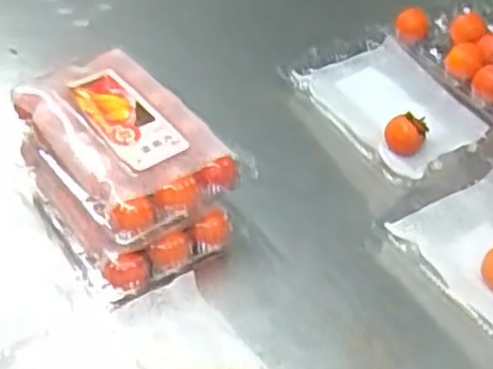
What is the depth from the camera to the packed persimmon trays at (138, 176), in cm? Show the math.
Edge pixels: (57, 70), (189, 270)
True size across the view ≈ 23.1 cm
Size in pixels = √((189 - 57)² + (270 - 70)²) = 240 px
Focal length ≈ 730 px
Distance from the camera = focal length × true size / size in pixels = 730 × 23.1 / 240 = 70.3 cm
